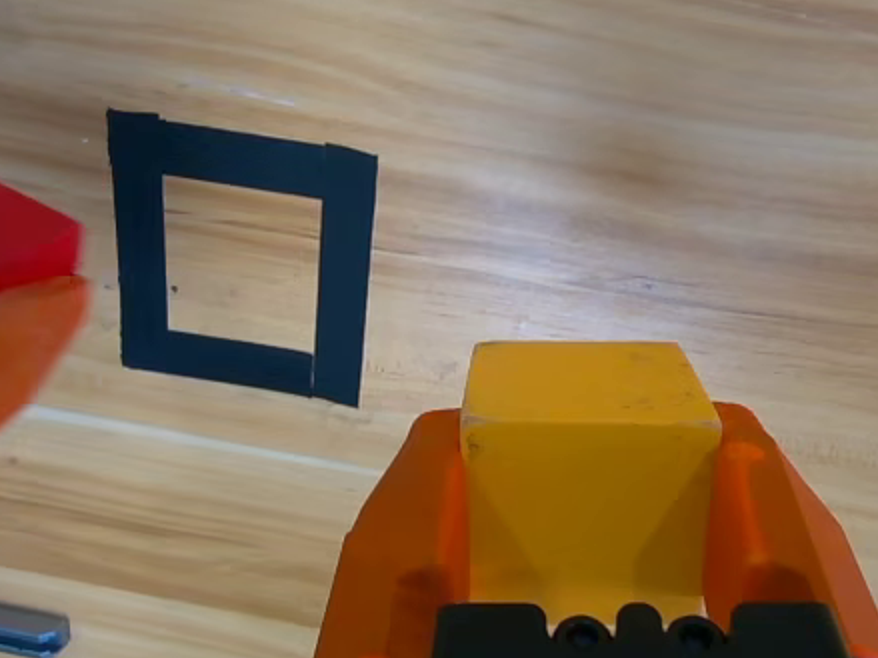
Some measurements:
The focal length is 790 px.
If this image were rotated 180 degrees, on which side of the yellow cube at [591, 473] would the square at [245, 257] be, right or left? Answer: right
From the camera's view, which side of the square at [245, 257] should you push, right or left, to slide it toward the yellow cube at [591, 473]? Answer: left
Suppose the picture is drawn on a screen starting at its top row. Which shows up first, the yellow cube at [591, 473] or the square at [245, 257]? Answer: the square
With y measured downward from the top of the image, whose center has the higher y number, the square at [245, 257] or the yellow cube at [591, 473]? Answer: the yellow cube
